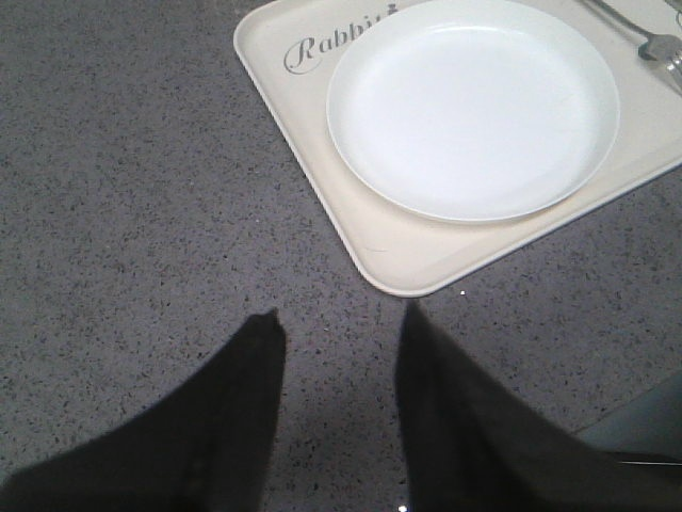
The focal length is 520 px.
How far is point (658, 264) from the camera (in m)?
0.295
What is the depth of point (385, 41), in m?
0.379
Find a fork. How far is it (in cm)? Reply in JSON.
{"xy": [662, 47], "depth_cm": 36.3}
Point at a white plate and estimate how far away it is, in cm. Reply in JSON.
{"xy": [474, 109], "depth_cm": 35.6}
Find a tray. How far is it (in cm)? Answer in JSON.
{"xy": [292, 42], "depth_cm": 40.6}
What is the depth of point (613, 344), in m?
0.278
